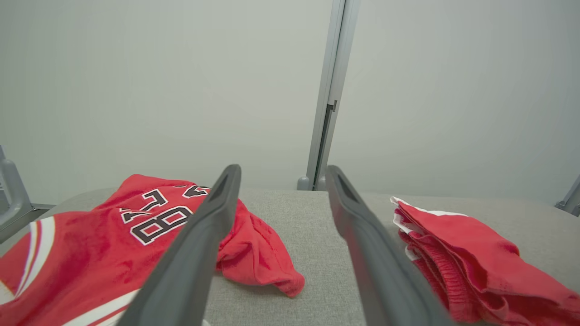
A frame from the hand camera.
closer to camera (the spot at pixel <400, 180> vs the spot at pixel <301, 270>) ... The spot at pixel <301, 270>
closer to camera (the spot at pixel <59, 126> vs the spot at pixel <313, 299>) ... The spot at pixel <313, 299>
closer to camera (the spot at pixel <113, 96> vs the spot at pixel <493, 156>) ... The spot at pixel <113, 96>
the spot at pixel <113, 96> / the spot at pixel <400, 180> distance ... 949 mm
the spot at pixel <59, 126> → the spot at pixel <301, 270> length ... 825 mm
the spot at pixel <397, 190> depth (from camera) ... 803 mm
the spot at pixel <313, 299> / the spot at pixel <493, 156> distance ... 911 mm
